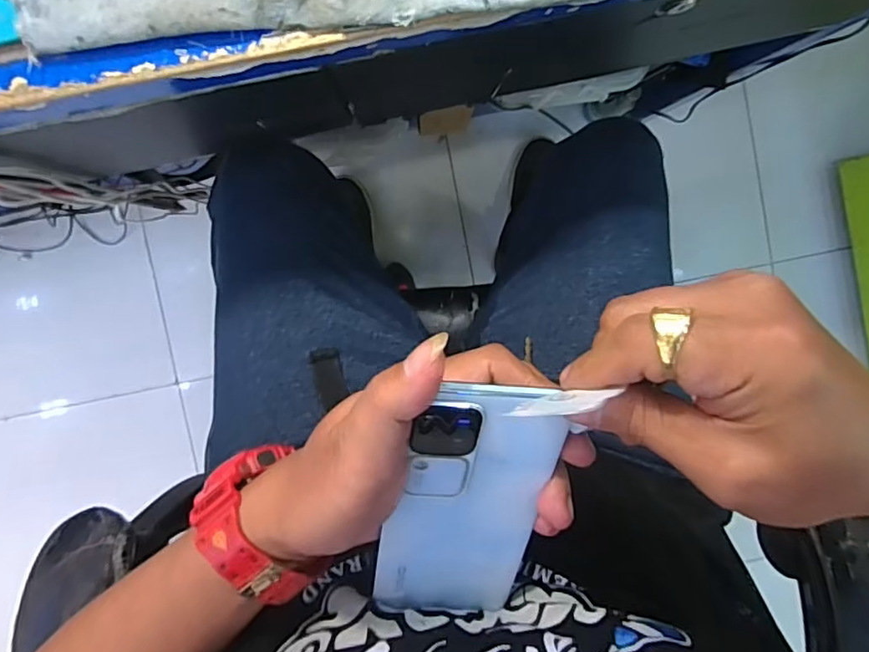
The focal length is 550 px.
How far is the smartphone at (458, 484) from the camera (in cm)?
26.3
